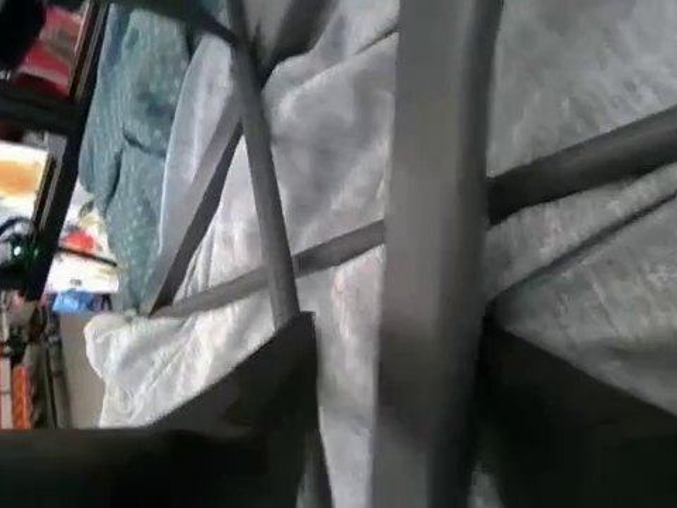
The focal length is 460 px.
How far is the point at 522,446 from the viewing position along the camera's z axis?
76 mm

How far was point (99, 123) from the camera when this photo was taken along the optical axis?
0.429 metres

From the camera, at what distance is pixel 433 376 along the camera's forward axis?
89 mm

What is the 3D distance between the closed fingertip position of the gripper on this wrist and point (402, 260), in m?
0.021

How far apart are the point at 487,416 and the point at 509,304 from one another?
0.025 meters

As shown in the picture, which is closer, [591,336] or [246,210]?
[591,336]

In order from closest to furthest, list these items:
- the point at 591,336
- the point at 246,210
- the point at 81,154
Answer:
the point at 591,336 → the point at 246,210 → the point at 81,154

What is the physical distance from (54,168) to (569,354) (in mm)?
607

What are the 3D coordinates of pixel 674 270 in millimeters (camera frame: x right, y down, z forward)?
(59, 3, 79)

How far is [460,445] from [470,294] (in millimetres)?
30

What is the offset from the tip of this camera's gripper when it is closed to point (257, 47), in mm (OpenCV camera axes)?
(-48, -109, 92)

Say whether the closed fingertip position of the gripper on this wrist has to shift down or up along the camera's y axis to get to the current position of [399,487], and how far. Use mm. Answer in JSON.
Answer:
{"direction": "down", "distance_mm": 30}

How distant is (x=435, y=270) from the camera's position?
0.298ft

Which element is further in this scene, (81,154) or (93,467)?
(81,154)

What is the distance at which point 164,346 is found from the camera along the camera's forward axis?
0.841 feet

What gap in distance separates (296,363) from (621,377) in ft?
0.199

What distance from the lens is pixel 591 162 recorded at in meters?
0.086

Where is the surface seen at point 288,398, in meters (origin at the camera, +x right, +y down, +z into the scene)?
(-0.008, 0.024, 0.075)

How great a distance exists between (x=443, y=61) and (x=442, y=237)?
0.118ft

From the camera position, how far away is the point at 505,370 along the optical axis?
0.262 feet

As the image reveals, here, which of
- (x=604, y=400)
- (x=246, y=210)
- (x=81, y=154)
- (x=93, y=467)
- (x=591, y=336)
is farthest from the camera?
(x=81, y=154)

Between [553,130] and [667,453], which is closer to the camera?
[667,453]

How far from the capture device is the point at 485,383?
0.290 feet

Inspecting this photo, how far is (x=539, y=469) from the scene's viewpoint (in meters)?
0.071

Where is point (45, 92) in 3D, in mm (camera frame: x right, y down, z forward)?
(-304, -168, 478)

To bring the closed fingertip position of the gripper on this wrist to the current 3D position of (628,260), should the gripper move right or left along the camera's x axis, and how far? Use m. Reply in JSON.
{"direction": "right", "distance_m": 0.042}

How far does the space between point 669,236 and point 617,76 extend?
34 mm
